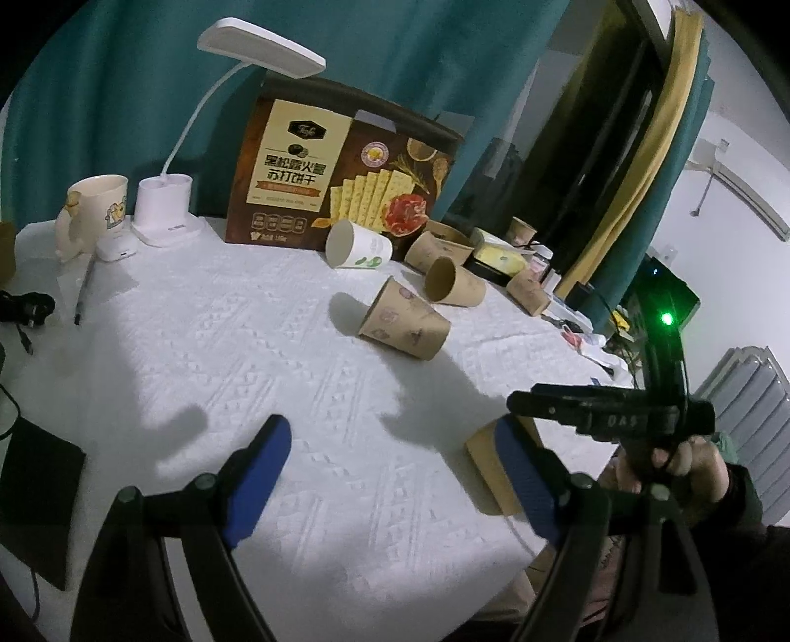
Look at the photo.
Before I pick it up, is the cup at column 399, row 319 wider than 3 cm?
=> Yes.
Measure longest side of the cup at column 399, row 319.
=> Roughly 9 cm at its longest.
For this image, determine the depth of the white lamp.
=> I'd say 31 cm.
